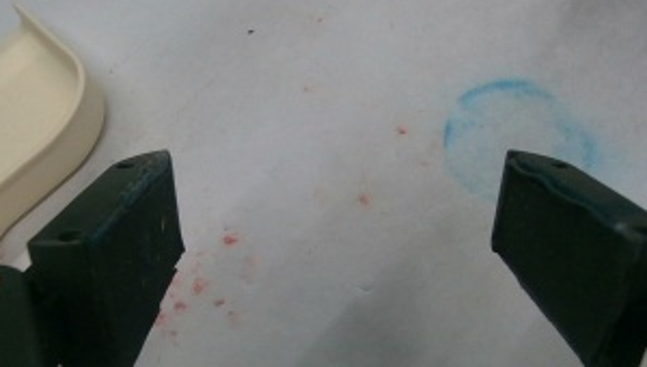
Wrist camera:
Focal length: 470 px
Query: Estimate depth: the surface at (108, 139). (Unit: centimetres)
Result: 18.6 centimeters
Query: Which is nearer to us in this shot, the surface at (67, 296) or the surface at (83, 156)?
Result: the surface at (67, 296)
Query: Is the surface at (583, 223) in front of the surface at (296, 5), as seen from the camera? Return a boolean.
Result: true
